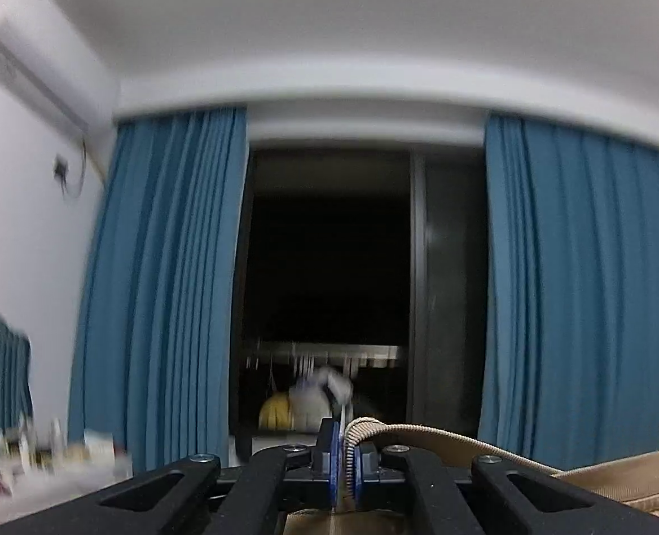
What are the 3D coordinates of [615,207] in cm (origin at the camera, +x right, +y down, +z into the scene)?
(133.1, -33.0, 163.4)

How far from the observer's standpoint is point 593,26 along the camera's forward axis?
1332 millimetres

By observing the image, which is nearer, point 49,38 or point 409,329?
point 49,38

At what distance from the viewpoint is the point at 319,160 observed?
2246 millimetres

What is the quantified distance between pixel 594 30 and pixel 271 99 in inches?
60.48

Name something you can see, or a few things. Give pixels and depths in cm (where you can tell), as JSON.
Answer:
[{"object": "dark balcony door", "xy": [330, 251], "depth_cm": 222.4}, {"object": "ribbed waistband", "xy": [431, 432]}]

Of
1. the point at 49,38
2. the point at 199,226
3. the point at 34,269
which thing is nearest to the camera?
the point at 49,38

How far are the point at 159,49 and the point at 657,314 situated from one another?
2622 millimetres

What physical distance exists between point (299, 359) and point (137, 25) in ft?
6.28

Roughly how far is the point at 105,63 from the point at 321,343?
190.4cm

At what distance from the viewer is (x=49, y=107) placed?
1.49m

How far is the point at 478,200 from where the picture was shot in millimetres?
2003

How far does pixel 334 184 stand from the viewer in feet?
7.23

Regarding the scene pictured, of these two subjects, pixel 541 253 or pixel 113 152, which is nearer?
pixel 541 253

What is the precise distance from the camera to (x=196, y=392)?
72.88 inches

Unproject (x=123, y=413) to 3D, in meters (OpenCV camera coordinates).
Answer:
(-1.048, 0.699, 1.835)

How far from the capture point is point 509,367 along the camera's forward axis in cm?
154.1

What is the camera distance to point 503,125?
1.84 meters
